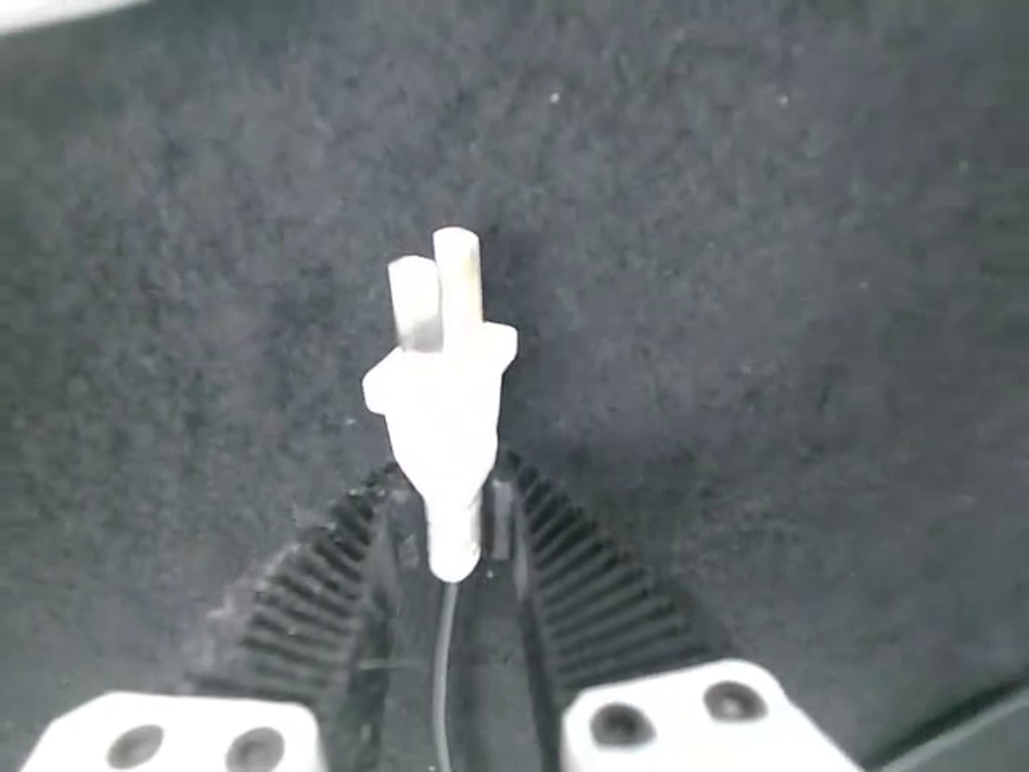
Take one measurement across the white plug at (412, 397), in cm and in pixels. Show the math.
Actual span ≈ 2.0 cm
Edge pixels: (363, 389), (496, 412)
Apparent span = √((496 - 363)² + (412 - 389)²) = 135 px
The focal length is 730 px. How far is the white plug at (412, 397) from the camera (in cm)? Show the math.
Depth = focal length · actual span / apparent span = 730 · 2.0 / 135 = 10.8 cm
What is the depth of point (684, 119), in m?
0.099
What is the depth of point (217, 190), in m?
0.104
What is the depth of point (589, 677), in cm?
8.1
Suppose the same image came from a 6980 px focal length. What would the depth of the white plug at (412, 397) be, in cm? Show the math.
Depth = focal length · actual span / apparent span = 6980 · 2.0 / 135 = 103.4 cm
